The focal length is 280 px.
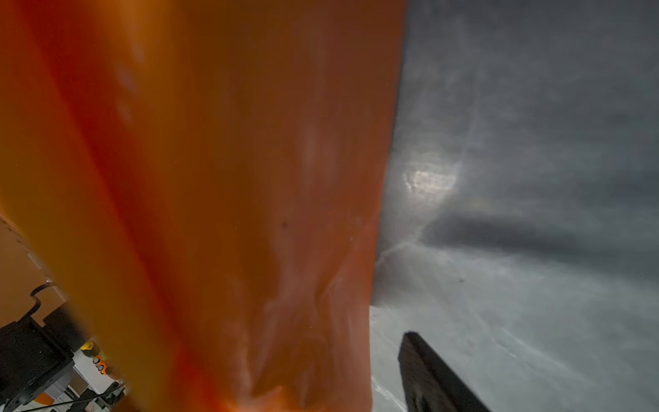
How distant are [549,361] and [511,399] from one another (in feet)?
0.109

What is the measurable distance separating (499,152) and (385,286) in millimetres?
76

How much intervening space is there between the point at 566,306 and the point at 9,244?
84.0cm

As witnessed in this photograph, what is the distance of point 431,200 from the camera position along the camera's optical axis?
10.8 cm

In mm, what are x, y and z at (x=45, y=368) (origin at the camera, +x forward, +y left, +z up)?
(335, 366, -195)

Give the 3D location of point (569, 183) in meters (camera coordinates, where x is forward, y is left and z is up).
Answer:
(0.089, -0.068, 0.006)

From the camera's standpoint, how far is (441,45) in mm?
82

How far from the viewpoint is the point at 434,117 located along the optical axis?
0.304 feet

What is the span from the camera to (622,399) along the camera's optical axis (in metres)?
0.122

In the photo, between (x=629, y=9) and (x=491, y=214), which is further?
(x=491, y=214)

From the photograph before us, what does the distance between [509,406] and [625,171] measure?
11.8 cm

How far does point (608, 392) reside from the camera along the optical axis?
0.123 m

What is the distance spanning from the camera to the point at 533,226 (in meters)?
0.100

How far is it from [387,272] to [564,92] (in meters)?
0.088

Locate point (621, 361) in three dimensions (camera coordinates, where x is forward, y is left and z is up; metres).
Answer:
(0.113, -0.100, -0.050)

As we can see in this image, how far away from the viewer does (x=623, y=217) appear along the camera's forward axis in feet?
0.291

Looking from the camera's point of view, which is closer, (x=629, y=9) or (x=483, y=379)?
(x=629, y=9)

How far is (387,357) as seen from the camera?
172 millimetres

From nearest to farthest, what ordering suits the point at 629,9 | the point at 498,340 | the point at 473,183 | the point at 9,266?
the point at 629,9 → the point at 473,183 → the point at 498,340 → the point at 9,266

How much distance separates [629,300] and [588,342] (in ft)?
0.073

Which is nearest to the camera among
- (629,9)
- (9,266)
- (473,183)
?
(629,9)

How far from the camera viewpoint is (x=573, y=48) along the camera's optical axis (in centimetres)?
7.3

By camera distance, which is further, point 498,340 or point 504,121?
point 498,340
